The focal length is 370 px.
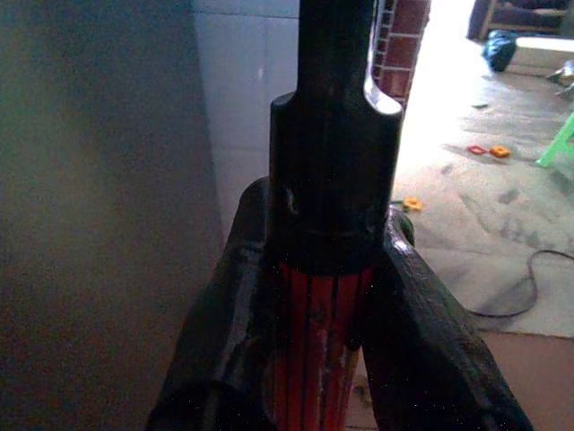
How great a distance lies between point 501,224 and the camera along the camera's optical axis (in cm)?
133.2

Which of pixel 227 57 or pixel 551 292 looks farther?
pixel 551 292

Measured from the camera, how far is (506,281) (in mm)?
1113

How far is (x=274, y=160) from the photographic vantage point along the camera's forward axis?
0.066m

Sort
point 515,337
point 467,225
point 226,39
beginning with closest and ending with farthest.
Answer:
point 226,39
point 515,337
point 467,225

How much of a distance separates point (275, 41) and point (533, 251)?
1.135 m

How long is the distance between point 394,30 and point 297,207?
0.550 m

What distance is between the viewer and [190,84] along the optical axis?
0.491 metres

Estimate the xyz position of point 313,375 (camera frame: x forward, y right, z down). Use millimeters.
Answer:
(82, 5, 36)

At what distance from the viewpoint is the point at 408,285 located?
66mm

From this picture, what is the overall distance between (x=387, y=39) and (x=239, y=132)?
290mm

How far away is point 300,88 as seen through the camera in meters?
0.061

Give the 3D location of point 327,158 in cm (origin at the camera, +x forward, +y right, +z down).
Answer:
(6.0, 0.6, -0.9)

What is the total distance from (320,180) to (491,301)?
1169 mm

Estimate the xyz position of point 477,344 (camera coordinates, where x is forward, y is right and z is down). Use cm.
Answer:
(5.9, 3.0, 2.1)

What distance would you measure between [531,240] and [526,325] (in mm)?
409

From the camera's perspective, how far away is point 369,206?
6.4 cm

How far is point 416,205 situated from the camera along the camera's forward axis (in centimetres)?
140.0

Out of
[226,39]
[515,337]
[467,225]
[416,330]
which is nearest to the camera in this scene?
[416,330]

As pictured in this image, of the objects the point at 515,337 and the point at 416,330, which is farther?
the point at 515,337

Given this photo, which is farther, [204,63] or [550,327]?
[550,327]

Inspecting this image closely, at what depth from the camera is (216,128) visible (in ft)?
2.182
